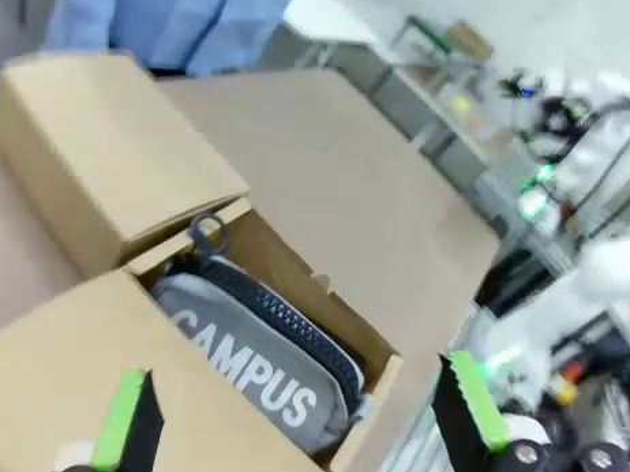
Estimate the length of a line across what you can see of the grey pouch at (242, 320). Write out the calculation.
Physical size ≈ 20.8 cm
Edges: (181, 257), (347, 430)
Size in pixels = sqrt((347 - 181)^2 + (430 - 257)^2) = 240 px
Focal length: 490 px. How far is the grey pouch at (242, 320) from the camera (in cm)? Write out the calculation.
Depth = focal length * physical size / size in pixels = 490 * 20.8 / 240 = 42.5 cm
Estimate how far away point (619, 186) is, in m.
2.37
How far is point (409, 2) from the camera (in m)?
3.04
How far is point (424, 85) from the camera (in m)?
2.02
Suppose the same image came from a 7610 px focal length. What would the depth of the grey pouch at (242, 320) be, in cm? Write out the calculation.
Depth = focal length * physical size / size in pixels = 7610 * 20.8 / 240 = 659.5 cm
